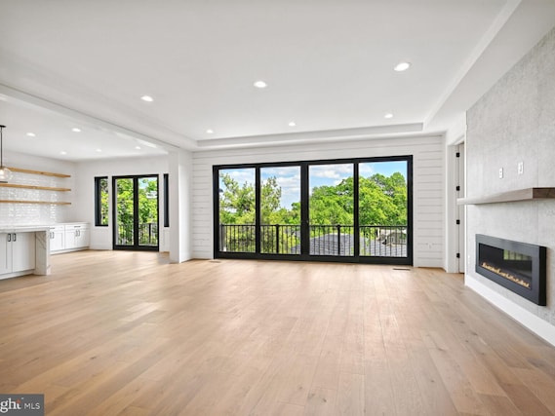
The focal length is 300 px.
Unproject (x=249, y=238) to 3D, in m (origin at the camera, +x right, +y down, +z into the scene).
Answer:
(-0.68, 0.74, 7.36)

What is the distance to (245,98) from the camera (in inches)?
171

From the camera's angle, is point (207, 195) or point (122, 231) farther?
point (122, 231)

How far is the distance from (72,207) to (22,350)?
27.7 ft

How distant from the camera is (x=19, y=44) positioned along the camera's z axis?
2962 mm

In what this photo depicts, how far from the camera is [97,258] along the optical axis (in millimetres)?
7694

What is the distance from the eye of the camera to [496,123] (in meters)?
3.51

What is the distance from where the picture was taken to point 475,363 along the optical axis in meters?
2.21

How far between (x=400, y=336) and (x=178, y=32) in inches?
134

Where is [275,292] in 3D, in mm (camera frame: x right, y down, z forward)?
(-22, 1204, 4281)

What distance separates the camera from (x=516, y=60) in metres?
3.00

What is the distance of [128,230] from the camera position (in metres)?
9.31

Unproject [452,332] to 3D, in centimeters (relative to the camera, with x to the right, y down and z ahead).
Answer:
(165, 118, 279)

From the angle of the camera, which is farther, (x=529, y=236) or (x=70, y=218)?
(x=70, y=218)

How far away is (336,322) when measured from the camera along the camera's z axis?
10.1 feet

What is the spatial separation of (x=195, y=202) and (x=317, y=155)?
3262 millimetres

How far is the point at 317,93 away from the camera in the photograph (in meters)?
4.11

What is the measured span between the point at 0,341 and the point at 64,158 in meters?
7.87

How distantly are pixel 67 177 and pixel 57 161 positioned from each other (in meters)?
0.55

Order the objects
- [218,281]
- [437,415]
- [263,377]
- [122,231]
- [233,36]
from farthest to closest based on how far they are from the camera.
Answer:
1. [122,231]
2. [218,281]
3. [233,36]
4. [263,377]
5. [437,415]

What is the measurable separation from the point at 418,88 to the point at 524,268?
2487 millimetres

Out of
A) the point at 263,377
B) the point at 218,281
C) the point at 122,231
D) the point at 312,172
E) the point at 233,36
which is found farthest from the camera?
the point at 122,231

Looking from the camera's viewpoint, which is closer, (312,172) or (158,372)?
(158,372)
